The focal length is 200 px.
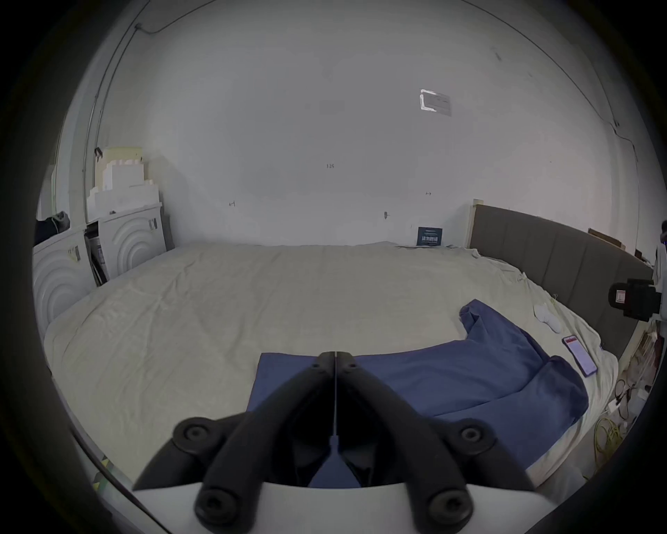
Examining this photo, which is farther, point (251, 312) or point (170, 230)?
point (170, 230)

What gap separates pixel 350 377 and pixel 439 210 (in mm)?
1290

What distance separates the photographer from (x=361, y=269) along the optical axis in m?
0.764

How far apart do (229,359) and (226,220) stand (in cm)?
110.3

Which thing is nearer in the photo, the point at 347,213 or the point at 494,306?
the point at 494,306

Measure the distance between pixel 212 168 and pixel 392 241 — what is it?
128.1 cm

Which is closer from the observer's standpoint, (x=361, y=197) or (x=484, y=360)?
(x=484, y=360)

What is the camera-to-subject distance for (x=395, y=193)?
1.087 m

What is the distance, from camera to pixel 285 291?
0.585m

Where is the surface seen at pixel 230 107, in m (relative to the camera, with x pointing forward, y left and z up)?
(0.883, 0.678, 1.042)

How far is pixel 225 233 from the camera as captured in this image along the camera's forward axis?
3.930 ft

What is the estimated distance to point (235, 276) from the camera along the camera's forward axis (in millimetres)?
677

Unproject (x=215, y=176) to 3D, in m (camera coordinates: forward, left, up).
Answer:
(1.060, 0.781, 0.600)

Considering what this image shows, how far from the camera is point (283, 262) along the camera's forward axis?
2.723 feet

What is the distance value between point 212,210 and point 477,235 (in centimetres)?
171.8

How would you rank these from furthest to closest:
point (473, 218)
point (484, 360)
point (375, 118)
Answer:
point (473, 218), point (375, 118), point (484, 360)

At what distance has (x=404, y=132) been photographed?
0.947 metres

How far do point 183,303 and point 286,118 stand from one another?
110.7 cm

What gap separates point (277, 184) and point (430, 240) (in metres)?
1.019

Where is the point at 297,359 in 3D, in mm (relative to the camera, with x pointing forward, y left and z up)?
(345, 71, -176)

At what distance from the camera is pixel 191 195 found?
1.102 m

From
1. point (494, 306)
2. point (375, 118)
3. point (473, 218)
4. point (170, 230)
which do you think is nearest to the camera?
point (494, 306)

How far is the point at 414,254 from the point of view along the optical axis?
3.086 feet
